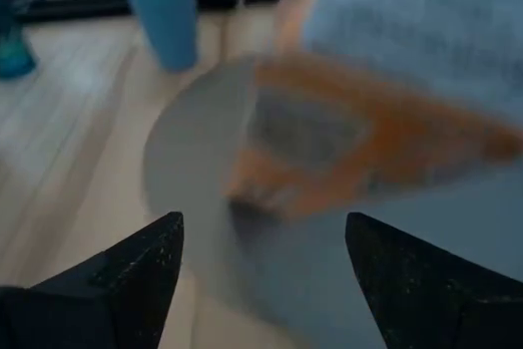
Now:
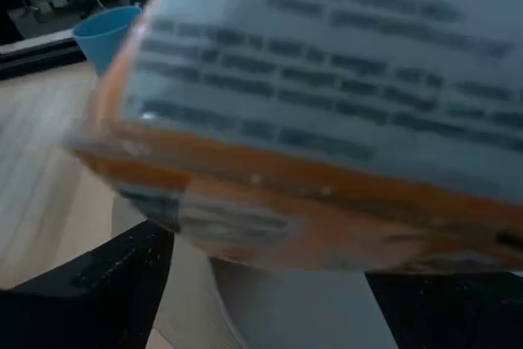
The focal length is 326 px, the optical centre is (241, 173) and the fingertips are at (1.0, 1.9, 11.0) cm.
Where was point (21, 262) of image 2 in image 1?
[57, 191]
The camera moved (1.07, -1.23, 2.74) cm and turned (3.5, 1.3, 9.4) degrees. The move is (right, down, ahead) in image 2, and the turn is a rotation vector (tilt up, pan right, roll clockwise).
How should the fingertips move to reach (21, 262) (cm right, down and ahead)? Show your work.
In image 1: (57, 191)
Lens distortion: small
Corrected for the turn = (57, 191) rotated by (-3.5, -1.3, -9.4) degrees = (53, 242)
Shift in x = 53 - 21 = 32 px
Pixels from centre = 53 - 241 = -188 px
Depth = (focal length × move right - pixels from centre × move ahead) / shift = (326 × 1.07 - (-188) × 2.74) / 32 = (348.82 - (-515.12)) / 32 = 863.94 / 32 = 27.0 cm
Right of the camera ≈ -18.5 cm
Down from the camera ≈ 7.5 cm
Offset = (right, down, depth) - fingertips = (-18.5, 7.5, 27.0) - (1.0, 1.9, 11.0) = (-19.5, 5.6, 16.0) cm
Would closing now pinch that exact spot? no
